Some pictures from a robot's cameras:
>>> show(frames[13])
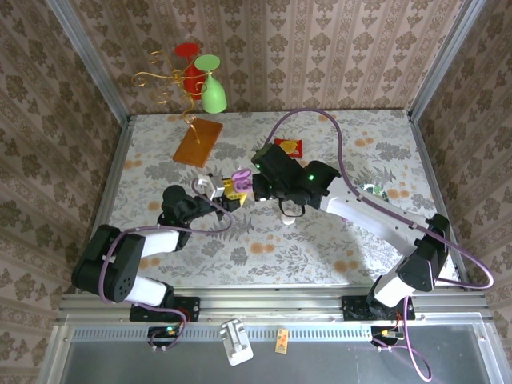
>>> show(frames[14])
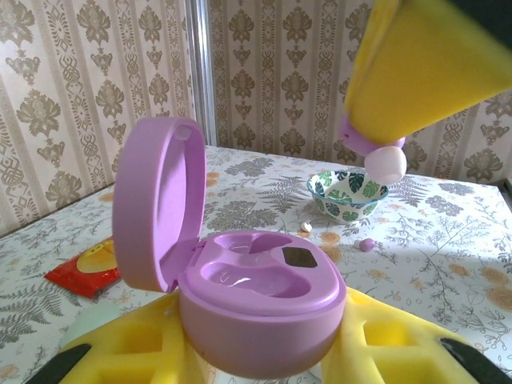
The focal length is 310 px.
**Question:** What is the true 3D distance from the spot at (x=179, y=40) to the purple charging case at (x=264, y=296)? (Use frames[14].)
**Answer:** approx. 0.820 m

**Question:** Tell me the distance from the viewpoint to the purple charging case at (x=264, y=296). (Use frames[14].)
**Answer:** approx. 0.062 m

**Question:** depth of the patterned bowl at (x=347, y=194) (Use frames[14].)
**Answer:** approx. 0.532 m

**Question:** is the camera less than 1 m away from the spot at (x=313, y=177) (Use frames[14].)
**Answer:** yes

